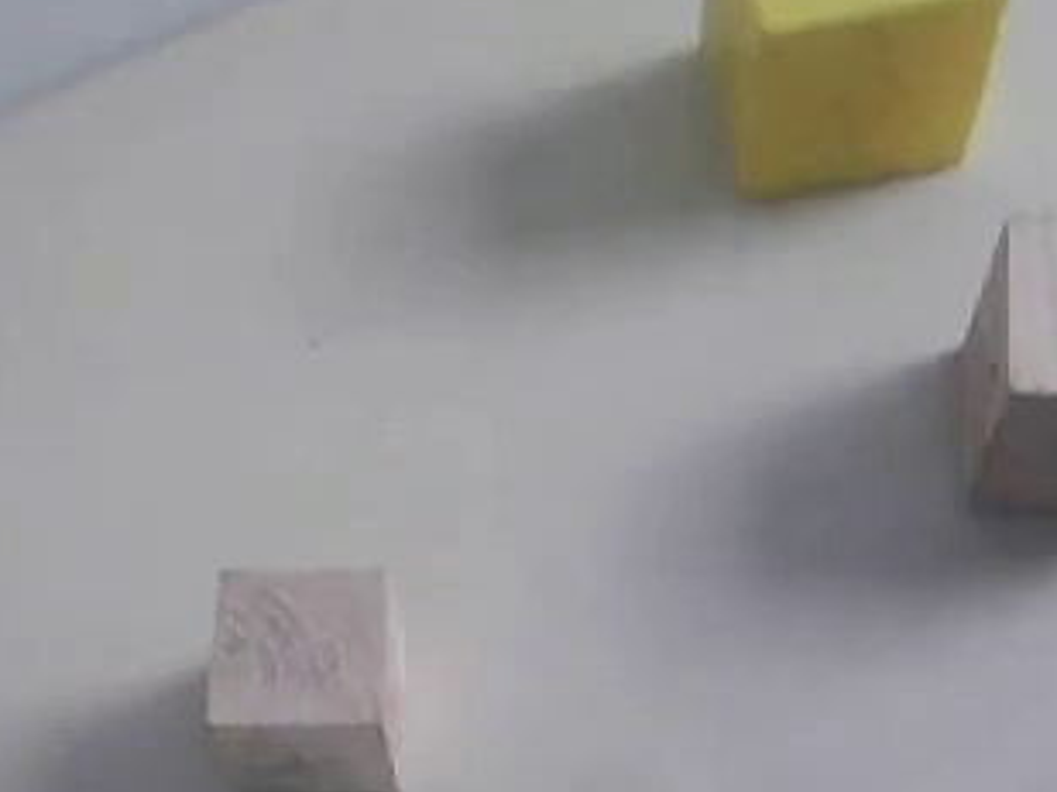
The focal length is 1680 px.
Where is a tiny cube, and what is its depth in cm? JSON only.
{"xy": [303, 677], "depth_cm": 36.6}
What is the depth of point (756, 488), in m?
0.42
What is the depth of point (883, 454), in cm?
42.2
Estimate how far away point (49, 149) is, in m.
0.50
